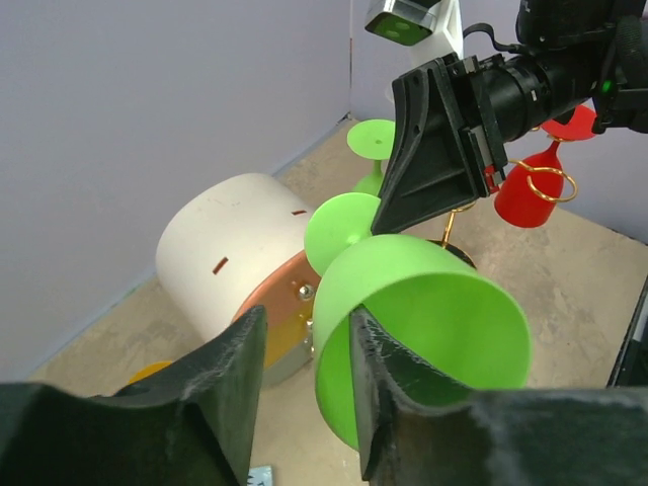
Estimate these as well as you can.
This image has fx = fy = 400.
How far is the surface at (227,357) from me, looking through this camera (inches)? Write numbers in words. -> four inches
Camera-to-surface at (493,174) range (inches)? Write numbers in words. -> eleven inches
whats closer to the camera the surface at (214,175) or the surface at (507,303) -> the surface at (507,303)
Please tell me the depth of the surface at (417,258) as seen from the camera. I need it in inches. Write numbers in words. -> six inches
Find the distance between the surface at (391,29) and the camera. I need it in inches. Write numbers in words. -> eleven inches
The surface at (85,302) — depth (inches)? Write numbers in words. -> twenty-six inches
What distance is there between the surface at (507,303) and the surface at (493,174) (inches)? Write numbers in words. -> six inches
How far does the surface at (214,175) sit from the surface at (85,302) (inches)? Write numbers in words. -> twelve inches
